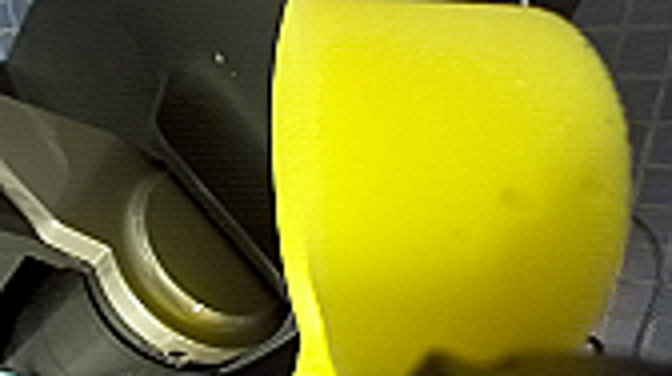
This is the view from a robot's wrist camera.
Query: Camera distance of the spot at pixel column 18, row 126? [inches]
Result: 7.1 inches
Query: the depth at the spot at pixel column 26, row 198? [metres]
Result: 0.159 metres
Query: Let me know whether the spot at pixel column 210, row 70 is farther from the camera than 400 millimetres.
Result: No
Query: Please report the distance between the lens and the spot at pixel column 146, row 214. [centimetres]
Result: 17.9 centimetres
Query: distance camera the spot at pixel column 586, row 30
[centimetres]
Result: 40.0 centimetres
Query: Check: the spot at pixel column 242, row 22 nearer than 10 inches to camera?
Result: Yes
